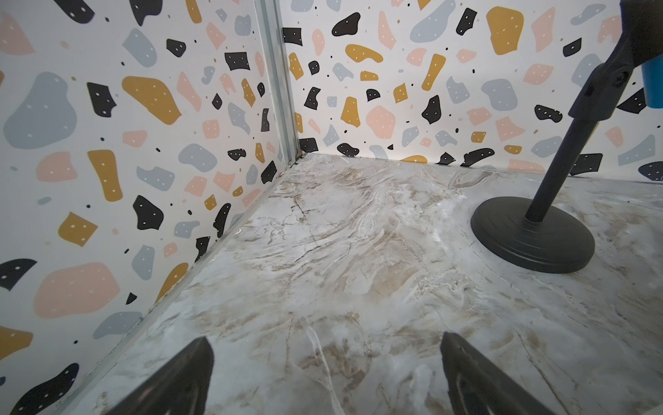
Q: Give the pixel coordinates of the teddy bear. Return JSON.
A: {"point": null}
Q: Give a pixel on a black stand, and its distance along the optical axis in cm. Return JSON.
A: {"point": [531, 240], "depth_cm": 24.9}
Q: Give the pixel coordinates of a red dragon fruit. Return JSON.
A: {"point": null}
